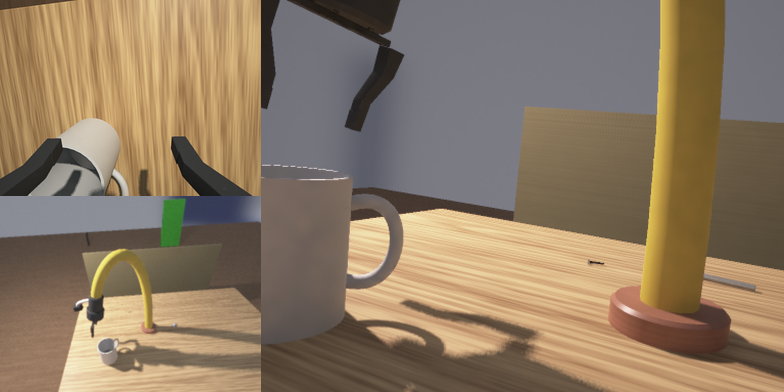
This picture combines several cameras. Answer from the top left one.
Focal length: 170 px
1. Gripper-to-mug at (78, 168) alignment offset, please. Give it in millimeters. Answer in JSON. Count right and down as positive.
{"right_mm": -69, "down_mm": 121}
2. depth of the mug at (78, 168)
Give it in millimeters. Answer in JSON.
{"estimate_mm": 268}
